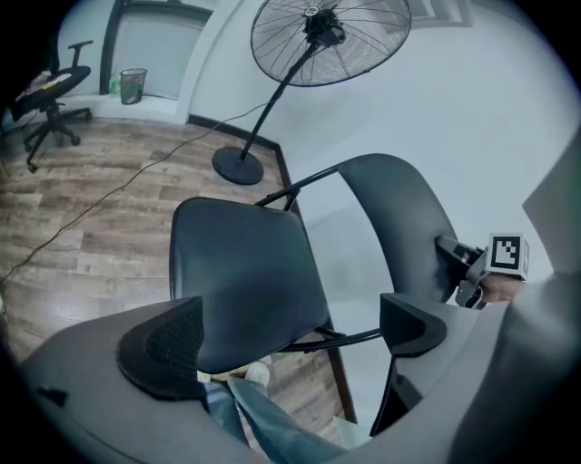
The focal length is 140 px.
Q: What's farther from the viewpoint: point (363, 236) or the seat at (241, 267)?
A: point (363, 236)
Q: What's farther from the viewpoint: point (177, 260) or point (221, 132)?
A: point (221, 132)
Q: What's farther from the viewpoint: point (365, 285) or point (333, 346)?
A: point (365, 285)
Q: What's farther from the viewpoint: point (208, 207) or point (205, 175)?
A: point (205, 175)
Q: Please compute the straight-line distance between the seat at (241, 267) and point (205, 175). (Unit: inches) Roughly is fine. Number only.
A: 31
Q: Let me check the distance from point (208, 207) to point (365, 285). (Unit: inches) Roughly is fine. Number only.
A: 28
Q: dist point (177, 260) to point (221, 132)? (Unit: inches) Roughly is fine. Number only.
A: 52
